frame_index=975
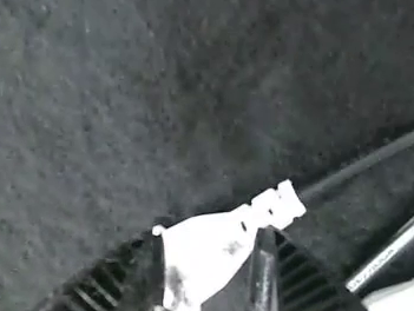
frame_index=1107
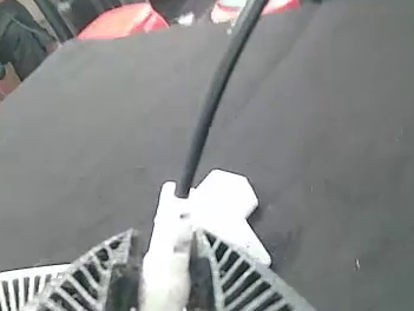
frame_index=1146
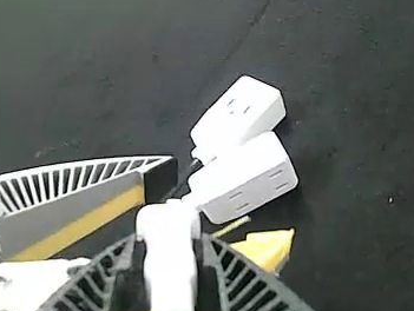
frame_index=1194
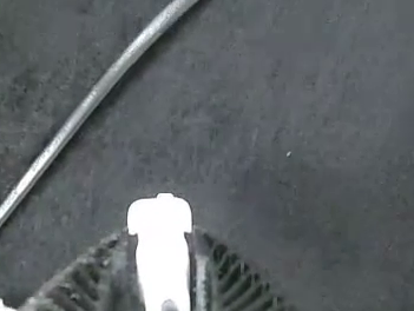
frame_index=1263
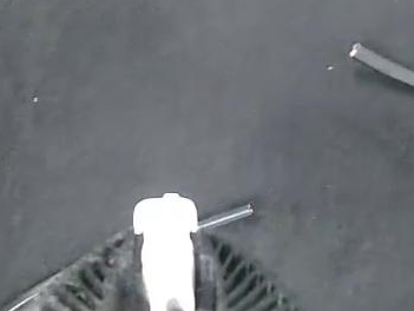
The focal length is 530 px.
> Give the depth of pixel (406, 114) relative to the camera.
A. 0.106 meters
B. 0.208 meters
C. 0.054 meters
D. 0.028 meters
B
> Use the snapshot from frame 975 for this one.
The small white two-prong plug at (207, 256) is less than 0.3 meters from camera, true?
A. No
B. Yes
B
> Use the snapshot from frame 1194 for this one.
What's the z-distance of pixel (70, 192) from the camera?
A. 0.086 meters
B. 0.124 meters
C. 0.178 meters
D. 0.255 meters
C
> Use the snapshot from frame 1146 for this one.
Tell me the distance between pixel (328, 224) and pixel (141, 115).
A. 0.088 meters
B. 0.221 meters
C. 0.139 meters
C
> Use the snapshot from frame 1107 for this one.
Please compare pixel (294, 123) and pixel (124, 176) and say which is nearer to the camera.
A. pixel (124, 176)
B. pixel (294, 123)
B
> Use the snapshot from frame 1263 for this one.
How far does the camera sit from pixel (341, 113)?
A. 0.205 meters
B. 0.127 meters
A
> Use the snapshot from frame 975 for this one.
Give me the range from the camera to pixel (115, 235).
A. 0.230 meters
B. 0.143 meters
B
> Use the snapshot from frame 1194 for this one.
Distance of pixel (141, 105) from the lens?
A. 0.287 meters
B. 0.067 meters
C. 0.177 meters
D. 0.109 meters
C
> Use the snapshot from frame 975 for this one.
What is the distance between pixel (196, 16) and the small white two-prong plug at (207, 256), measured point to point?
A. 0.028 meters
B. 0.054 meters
B
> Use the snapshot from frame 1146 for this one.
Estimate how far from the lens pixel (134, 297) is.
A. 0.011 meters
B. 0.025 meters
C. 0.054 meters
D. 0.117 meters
D
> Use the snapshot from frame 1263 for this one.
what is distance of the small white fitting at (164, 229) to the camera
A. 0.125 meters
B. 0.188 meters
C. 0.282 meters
A
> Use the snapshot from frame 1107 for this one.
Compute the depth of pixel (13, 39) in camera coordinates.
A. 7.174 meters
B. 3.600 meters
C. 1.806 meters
C
